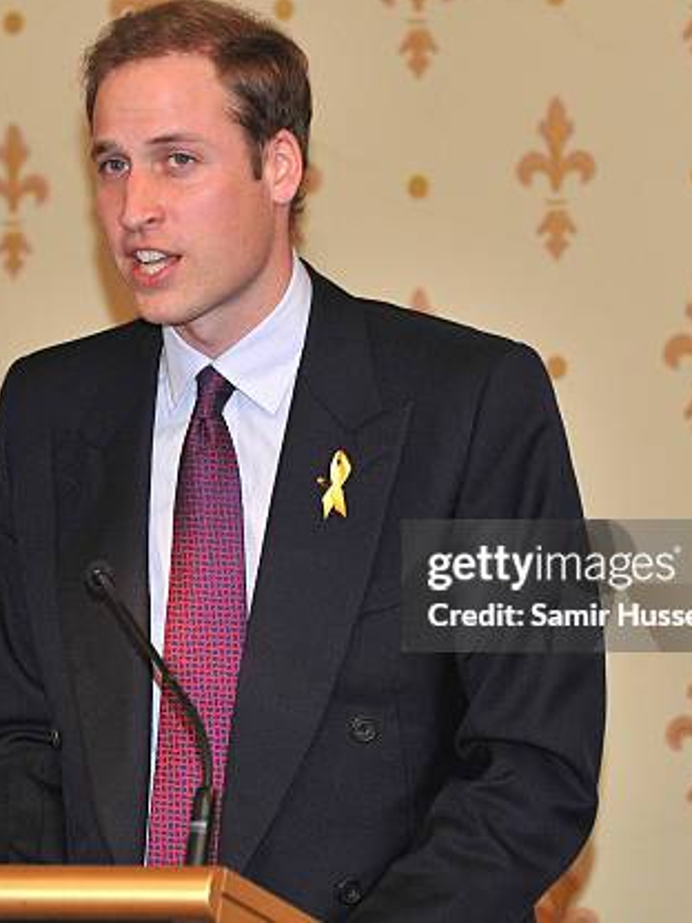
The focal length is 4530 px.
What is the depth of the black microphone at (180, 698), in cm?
397.1
